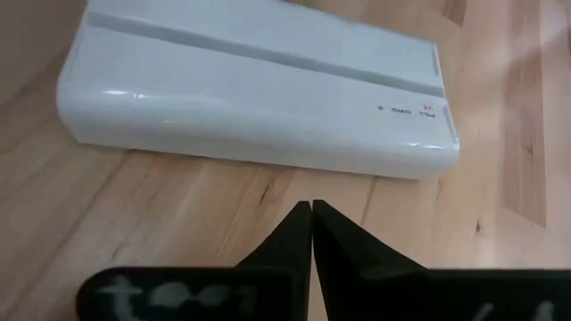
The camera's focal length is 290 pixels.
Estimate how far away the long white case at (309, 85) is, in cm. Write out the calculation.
True size ≈ 17.2 cm
Edge pixels: (67, 59), (447, 101)
Size in the image = √((447 − 67)² + (101 − 59)²) = 382 px
Distance from the camera = focal length × true size / size in the image = 290 × 17.2 / 382 = 13.1 cm
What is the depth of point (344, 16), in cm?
21.3
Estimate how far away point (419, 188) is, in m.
0.176
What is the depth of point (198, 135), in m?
0.122
